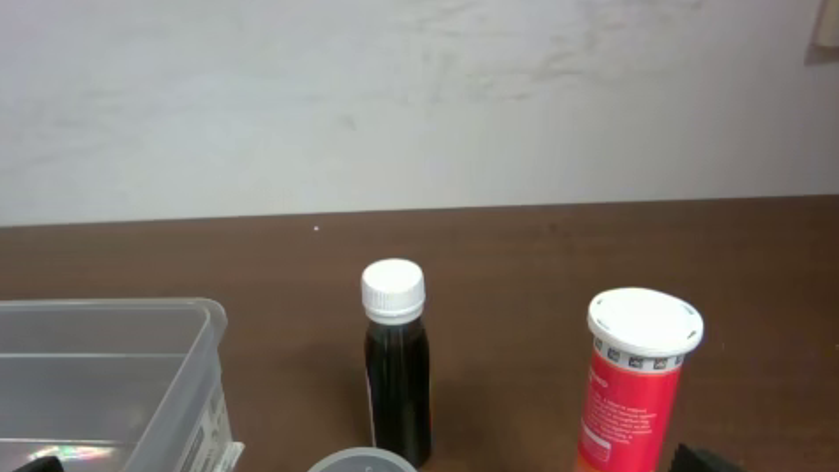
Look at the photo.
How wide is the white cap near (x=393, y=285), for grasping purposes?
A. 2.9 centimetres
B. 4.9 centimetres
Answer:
A
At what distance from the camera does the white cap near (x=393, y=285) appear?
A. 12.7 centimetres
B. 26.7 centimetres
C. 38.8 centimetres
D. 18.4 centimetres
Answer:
B
